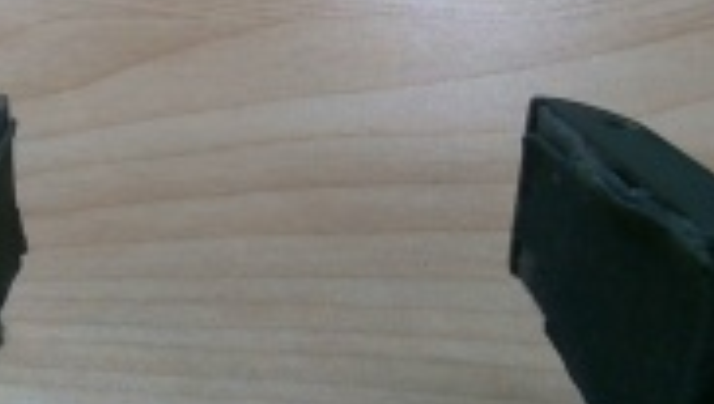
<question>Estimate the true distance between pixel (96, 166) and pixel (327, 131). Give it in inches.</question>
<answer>Just about 1.7 in.</answer>
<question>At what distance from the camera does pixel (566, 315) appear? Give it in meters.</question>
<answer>About 0.096 m from the camera.</answer>
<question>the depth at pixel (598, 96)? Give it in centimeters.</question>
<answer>Roughly 16.6 cm from the viewpoint.</answer>
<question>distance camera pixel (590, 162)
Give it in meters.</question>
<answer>Somewhere near 0.089 m.</answer>
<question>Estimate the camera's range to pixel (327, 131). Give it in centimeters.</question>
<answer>Around 16.1 cm.</answer>
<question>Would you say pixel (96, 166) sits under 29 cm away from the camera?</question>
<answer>Yes.</answer>
